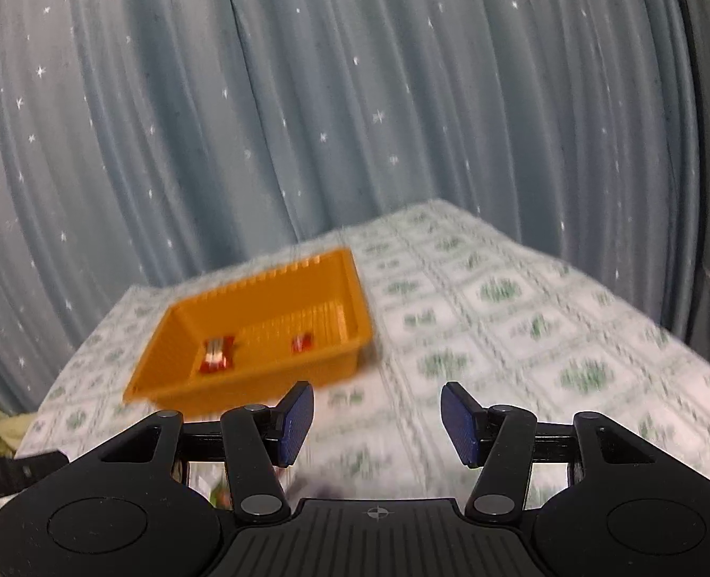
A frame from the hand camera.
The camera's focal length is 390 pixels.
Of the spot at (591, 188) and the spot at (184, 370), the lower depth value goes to the spot at (184, 370).
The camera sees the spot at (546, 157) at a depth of 85.8 cm.
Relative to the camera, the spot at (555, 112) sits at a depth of 80.4 cm.
